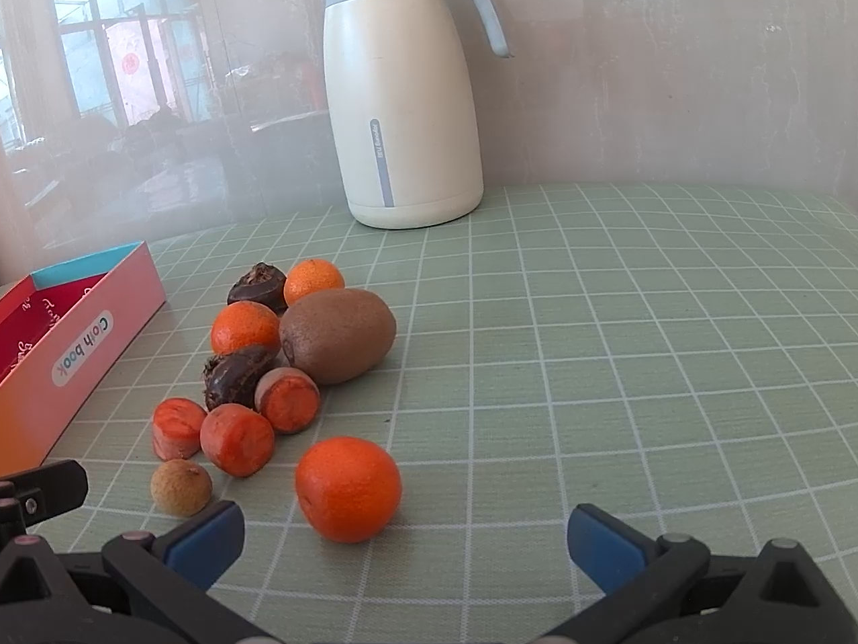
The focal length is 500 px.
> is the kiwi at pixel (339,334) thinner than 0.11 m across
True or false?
true
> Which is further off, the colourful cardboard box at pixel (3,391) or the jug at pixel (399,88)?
I think the jug.
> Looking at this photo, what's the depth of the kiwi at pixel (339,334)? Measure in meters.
The kiwi at pixel (339,334) sits about 0.235 m away.
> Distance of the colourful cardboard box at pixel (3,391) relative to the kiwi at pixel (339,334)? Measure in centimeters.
About 20.1 cm, straight-line.
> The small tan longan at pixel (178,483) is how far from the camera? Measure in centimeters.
Roughly 19.3 cm.
